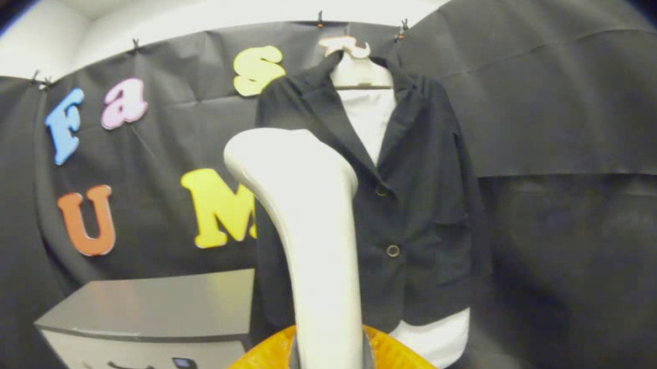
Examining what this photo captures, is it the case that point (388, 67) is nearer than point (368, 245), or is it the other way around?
point (368, 245)

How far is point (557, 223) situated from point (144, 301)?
95.7cm

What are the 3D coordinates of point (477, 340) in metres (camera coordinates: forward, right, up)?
(0.758, 0.585, -0.673)

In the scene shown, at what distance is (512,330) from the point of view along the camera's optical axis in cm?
61.5

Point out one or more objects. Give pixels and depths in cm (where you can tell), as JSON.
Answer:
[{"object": "hanger", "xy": [349, 48]}, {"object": "grey cabinet", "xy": [151, 326], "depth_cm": 31.7}, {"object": "white shirt", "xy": [369, 116], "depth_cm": 49.0}, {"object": "black jacket", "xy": [421, 199], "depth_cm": 46.8}]

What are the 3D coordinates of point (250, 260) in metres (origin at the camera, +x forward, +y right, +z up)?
(0.872, -0.273, -0.296)

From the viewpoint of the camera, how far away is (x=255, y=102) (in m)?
0.852

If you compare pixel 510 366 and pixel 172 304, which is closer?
pixel 172 304

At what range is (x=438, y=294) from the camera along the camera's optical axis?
1.465 feet

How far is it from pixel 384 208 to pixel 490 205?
0.446 meters

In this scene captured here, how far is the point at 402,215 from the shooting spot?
45.6cm

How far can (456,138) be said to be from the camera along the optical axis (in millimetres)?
517

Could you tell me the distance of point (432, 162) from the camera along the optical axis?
487 millimetres

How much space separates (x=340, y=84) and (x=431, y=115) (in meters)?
0.194

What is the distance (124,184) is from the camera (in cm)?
74.5

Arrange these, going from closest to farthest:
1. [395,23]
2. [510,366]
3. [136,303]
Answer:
[136,303]
[510,366]
[395,23]

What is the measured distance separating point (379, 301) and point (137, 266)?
86.9cm

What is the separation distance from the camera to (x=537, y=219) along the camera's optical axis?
1.738 feet
